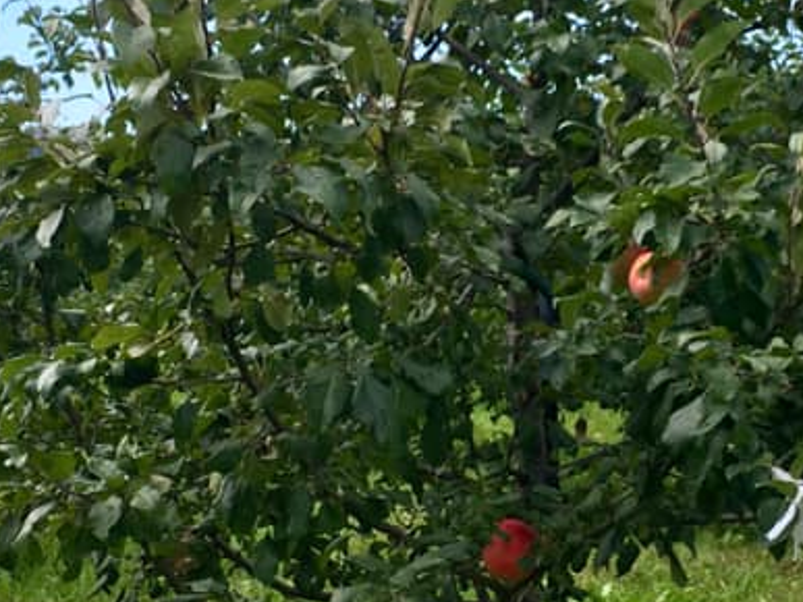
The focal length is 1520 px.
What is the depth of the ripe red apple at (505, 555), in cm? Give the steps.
Edge pixels: (508, 517), (508, 586)
Actual size ≈ 10.9 cm
Size in pixels = 586 − 517 = 69 px
Depth = focal length × actual size / size in pixels = 1520 × 10.9 / 69 = 240.1 cm
